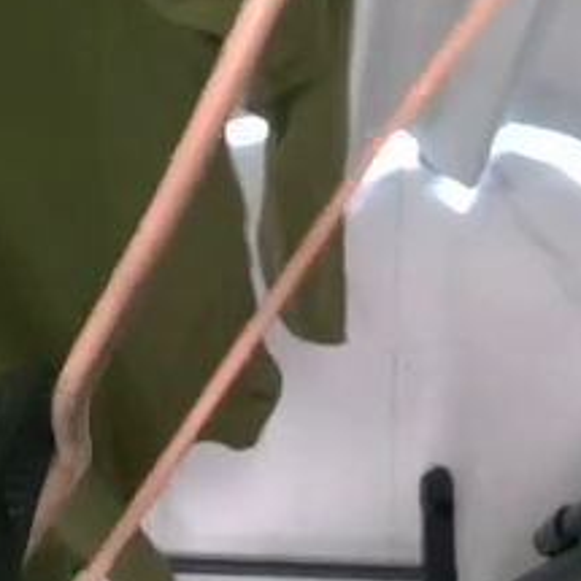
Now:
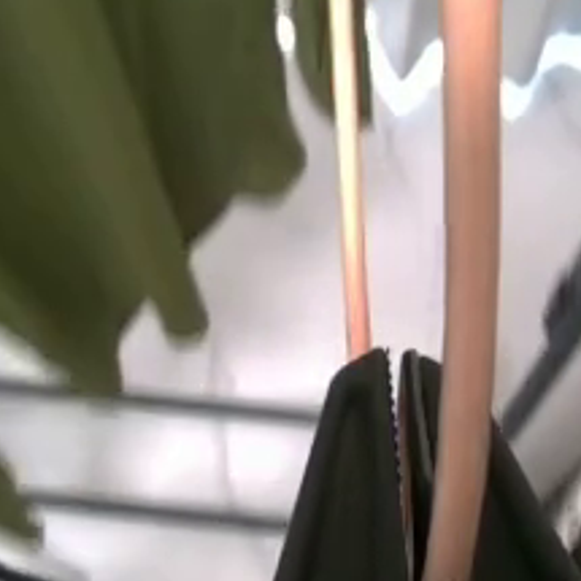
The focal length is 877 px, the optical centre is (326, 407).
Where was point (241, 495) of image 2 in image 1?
out of view
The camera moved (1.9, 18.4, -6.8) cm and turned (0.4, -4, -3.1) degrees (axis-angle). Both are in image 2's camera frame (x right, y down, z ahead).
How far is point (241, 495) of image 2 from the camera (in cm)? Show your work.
In image 1: out of view, so can't triangulate
Estimated depth ≈ 110.2 cm
